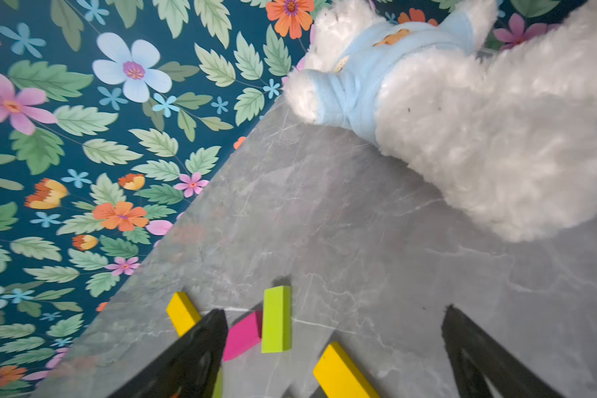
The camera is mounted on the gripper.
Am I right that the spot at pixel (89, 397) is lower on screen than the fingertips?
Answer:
yes
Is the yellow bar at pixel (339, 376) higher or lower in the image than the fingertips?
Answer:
lower
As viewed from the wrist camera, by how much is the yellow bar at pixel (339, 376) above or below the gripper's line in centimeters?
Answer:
down 13.0 cm
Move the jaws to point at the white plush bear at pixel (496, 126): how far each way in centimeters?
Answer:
right 8.3 cm, up 6.7 cm
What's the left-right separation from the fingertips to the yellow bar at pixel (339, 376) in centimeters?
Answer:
right 1.2 cm
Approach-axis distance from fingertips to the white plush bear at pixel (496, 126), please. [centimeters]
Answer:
5.0 cm
